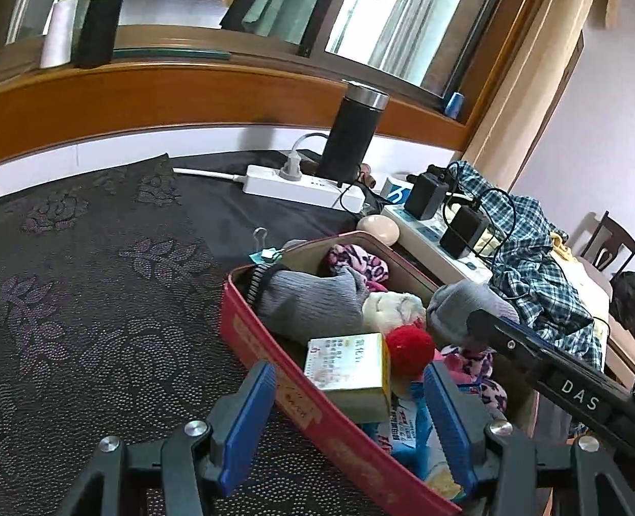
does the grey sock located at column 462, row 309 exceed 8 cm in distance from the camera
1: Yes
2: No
1

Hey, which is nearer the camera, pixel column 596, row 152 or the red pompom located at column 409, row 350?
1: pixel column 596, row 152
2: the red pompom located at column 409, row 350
2

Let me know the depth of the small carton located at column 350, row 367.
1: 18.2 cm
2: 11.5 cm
1

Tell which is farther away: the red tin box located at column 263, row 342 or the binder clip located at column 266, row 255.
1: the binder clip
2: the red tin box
1

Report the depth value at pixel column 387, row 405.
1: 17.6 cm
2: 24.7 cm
1

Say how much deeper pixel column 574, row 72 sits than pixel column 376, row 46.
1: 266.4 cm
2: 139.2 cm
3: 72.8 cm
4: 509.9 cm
3

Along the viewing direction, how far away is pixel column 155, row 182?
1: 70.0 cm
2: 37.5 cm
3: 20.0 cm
2

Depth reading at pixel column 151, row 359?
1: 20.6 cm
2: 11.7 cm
1

